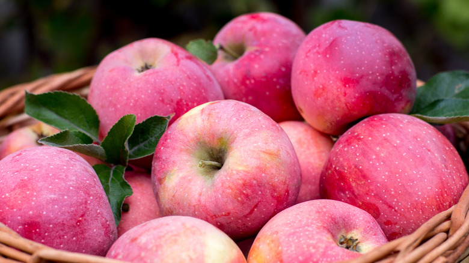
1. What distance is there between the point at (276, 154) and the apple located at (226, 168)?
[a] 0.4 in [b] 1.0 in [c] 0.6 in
[b] 1.0 in
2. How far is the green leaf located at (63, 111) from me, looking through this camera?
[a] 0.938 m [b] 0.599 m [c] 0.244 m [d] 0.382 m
[d] 0.382 m
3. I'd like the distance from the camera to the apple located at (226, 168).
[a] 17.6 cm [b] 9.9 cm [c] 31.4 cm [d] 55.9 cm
[c] 31.4 cm
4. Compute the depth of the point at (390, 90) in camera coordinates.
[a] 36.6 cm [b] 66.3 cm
[a] 36.6 cm
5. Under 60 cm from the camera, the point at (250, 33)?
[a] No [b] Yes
[b] Yes
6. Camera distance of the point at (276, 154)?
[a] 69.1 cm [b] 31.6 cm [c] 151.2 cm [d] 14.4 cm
[b] 31.6 cm
